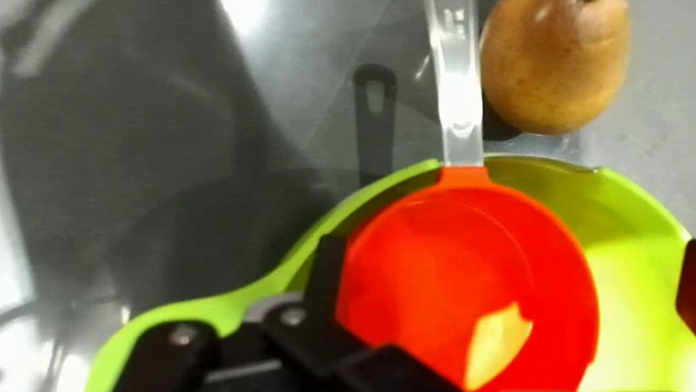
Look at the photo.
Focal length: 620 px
Prompt: Determine the distance from pixel (48, 13) to the red measuring cup at (455, 271). Report lengths in centimeters.
Response: 18.7 centimeters.

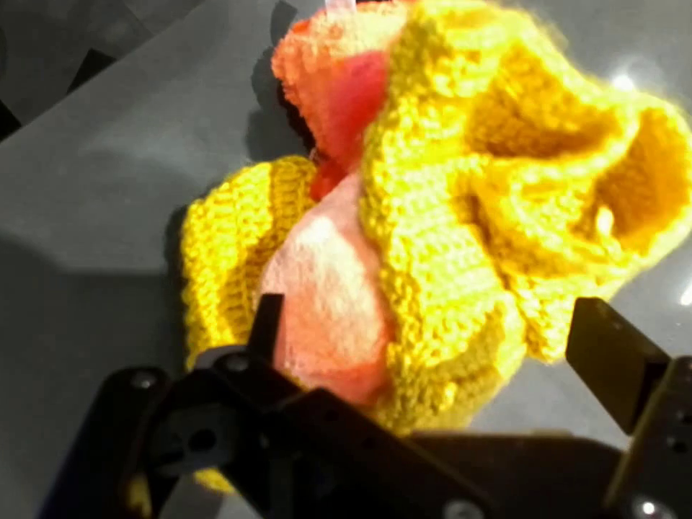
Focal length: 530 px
Prompt: Determine the distance from pixel (401, 284) to the soft plush toy at (325, 303). Report lengths in centimeters.
Response: 2.6 centimeters.

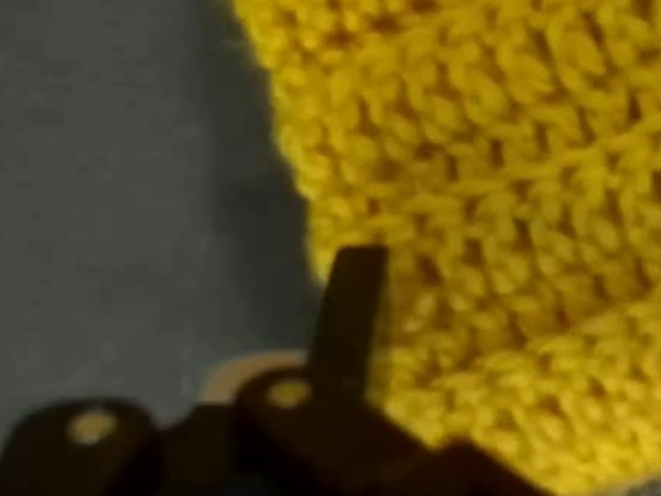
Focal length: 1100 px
Prompt: Determine the distance from pixel (305, 385) to pixel (200, 316). Report lengths in centimeters.
Response: 8.3 centimeters.

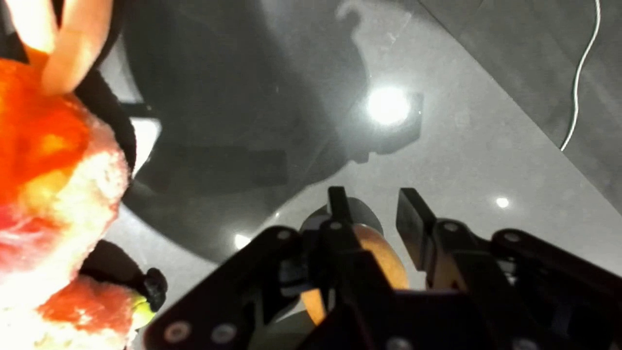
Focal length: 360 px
Prompt: Determine the distance from pixel (432, 193) to pixel (373, 275). Report lengths in centimeters.
Response: 18.3 centimeters.

